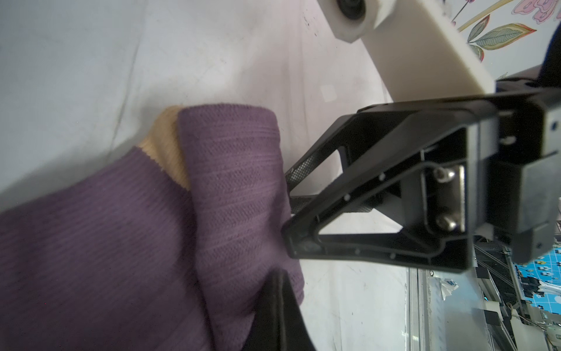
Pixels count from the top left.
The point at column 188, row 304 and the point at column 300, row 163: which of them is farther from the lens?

the point at column 300, row 163

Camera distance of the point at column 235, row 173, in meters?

approximately 0.079 metres

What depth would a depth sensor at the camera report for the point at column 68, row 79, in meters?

approximately 0.076 metres

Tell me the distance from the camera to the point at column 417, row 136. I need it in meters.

approximately 0.074 metres

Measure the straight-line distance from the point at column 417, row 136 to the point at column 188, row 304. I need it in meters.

approximately 0.110 metres

